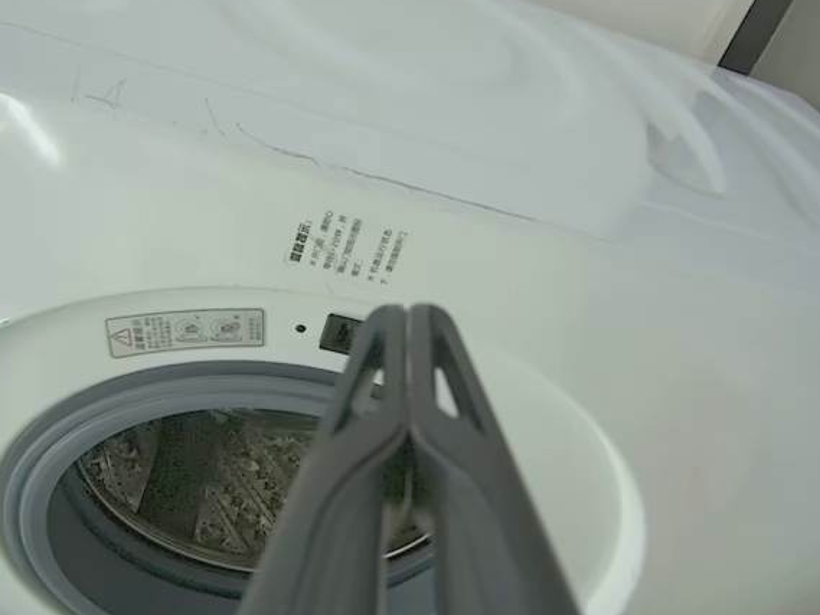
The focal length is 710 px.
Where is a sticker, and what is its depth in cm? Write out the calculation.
Pixel: (221, 327)
Endpoints: (109, 337), (264, 325)
Apparent size = sqrt((264 - 109)**2 + (337 - 325)**2) = 155 px
Physical size ~ 8.1 cm
Depth = focal length * physical size / apparent size = 710 * 8.1 / 155 = 37.1 cm
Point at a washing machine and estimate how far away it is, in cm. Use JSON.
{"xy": [35, 133], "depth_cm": 28.1}
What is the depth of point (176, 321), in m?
0.36
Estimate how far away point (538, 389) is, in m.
0.40
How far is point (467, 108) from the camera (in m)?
0.41
